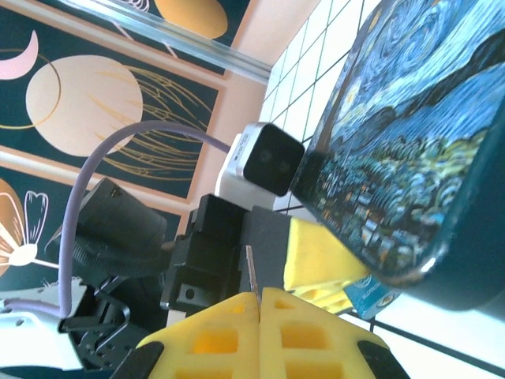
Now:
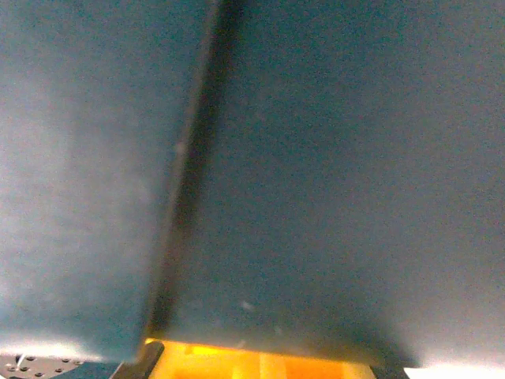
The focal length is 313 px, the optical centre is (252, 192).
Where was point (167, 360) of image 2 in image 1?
moved
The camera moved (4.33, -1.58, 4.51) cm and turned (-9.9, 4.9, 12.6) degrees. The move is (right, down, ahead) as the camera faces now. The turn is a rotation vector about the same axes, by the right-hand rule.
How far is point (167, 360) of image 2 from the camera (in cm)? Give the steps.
Same point in image 1: it moved, so can't triangulate
Depth by eye ≈ 5.8 cm
